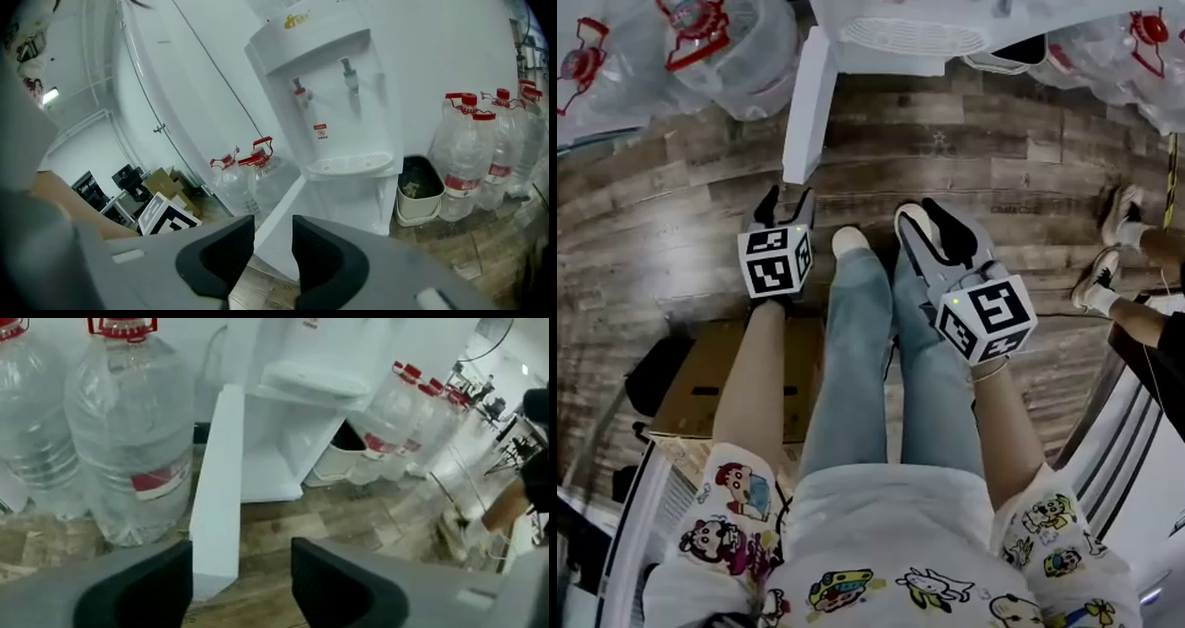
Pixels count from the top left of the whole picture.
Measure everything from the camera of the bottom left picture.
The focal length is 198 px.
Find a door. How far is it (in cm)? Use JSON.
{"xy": [218, 493], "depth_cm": 15.8}
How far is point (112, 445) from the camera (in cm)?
28.4
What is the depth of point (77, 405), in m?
0.241
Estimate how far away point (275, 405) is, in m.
0.599
